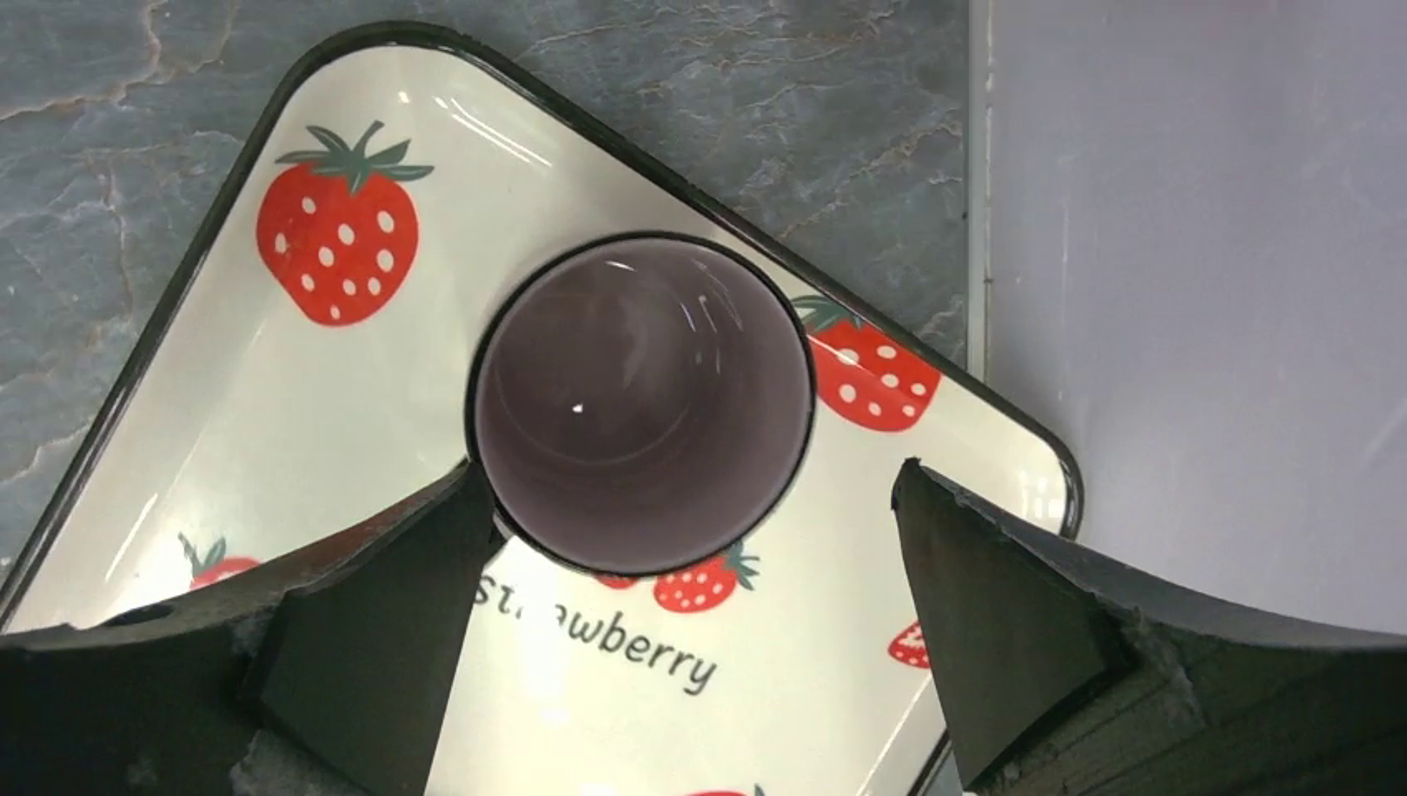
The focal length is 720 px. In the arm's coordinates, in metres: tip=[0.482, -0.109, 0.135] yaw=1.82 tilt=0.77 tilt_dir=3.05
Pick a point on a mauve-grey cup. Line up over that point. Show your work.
Mauve-grey cup: at (642, 402)
Spot straight below the gripper: (597, 399)
Offset right in the image ≈ 0.015 m
Offset up in the image ≈ -0.001 m
Image right, in the arm's axes = (cos(yaw), sin(yaw)) = (cos(1.82), sin(1.82)) = (-0.247, 0.969)
Image up, in the arm's axes = (-sin(yaw), cos(yaw)) = (-0.969, -0.247)
Move = offset right × image right + offset up × image up = 0.015 × (-0.247, 0.969) + (-0.001) × (-0.969, -0.247) = (-0.003, 0.015) m
Target = tip + move = (0.482, -0.109) + (-0.003, 0.015) = (0.479, -0.094) m
Distance to move = √((-0.003)² + 0.015²) = 0.015 m
Lined up before the move (within 0.02 m)? 0.015 < 0.02, so yes
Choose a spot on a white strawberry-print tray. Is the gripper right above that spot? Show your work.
White strawberry-print tray: at (720, 679)
Spot straight below the gripper: (597, 399)
Offset right in the image ≈ 0.053 m
Offset up in the image ≈ -0.125 m
Image right, in the arm's axes = (cos(yaw), sin(yaw)) = (cos(1.82), sin(1.82)) = (-0.247, 0.969)
Image up, in the arm's axes = (-sin(yaw), cos(yaw)) = (-0.969, -0.247)
Move = offset right × image right + offset up × image up = 0.053 × (-0.247, 0.969) + (-0.125) × (-0.969, -0.247) = (0.108, 0.082) m
Target = tip + move = (0.482, -0.109) + (0.108, 0.082) = (0.590, -0.027) m
Distance to move = √(0.108² + 0.082²) = 0.136 m
Lined up (within 0.02 m)? 0.136 ≥ 0.02, so no
